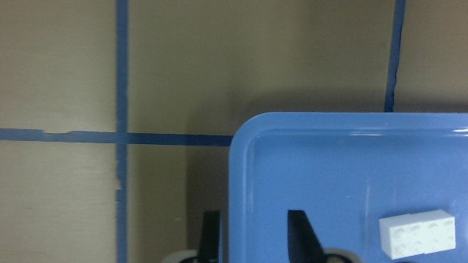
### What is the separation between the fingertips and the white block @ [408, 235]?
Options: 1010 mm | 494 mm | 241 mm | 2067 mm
241 mm

